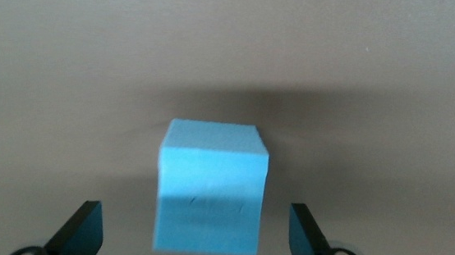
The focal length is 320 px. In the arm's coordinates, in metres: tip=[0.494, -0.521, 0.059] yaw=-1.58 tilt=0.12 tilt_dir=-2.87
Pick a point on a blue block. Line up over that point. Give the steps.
Blue block: at (210, 188)
Going straight down, the gripper lands at: (196, 208)
Offset right in the image ≈ 0.007 m
Offset up in the image ≈ 0.015 m
Image right, in the arm's axes = (cos(yaw), sin(yaw)) = (cos(-1.58), sin(-1.58)) = (-0.009, -1.000)
Image up, in the arm's axes = (-sin(yaw), cos(yaw)) = (1.000, -0.009)
Move = offset right × image right + offset up × image up = 0.007 × (-0.009, -1.000) + 0.015 × (1.000, -0.009) = (0.015, -0.007) m
Goal = tip + move = (0.494, -0.521) + (0.015, -0.007) = (0.509, -0.528) m
Length of the move = √(0.015² + (-0.007)²) = 0.017 m
Lined up before moving (within 0.02 m)? 0.017 < 0.02, so yes
